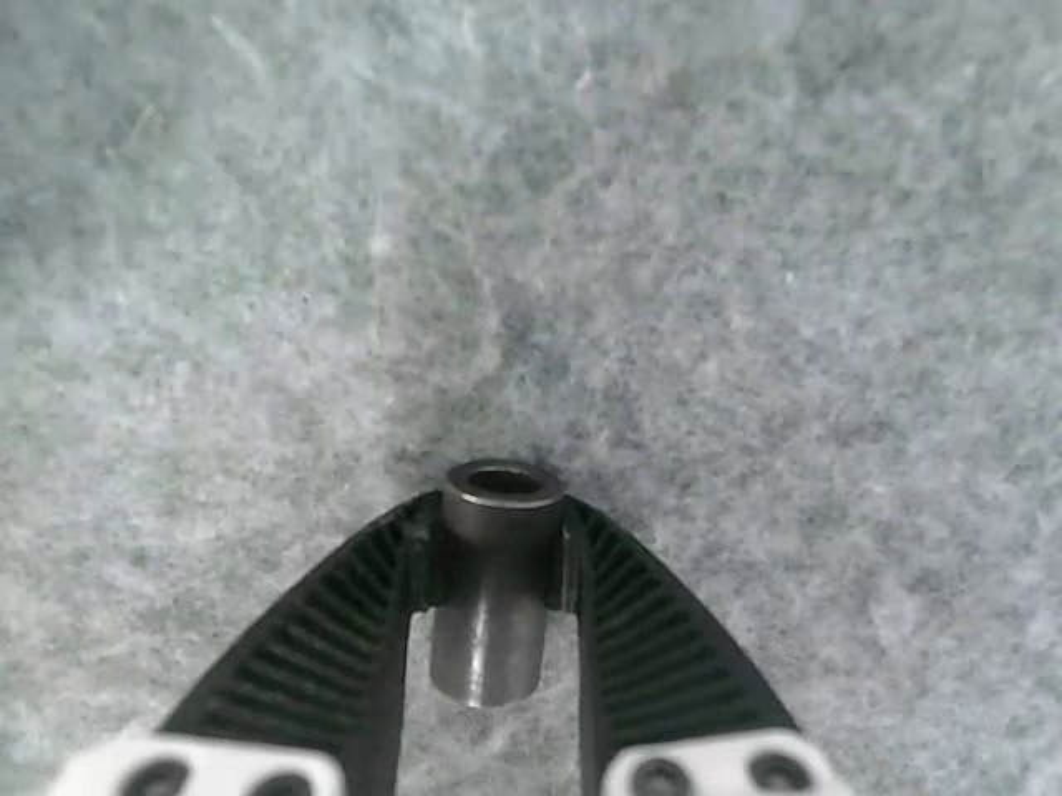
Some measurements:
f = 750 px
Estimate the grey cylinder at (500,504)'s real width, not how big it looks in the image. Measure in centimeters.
Roughly 1.5 centimeters.

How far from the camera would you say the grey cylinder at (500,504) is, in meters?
The camera is 0.106 meters from the grey cylinder at (500,504).

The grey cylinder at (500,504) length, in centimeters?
That's around 3.7 centimeters.

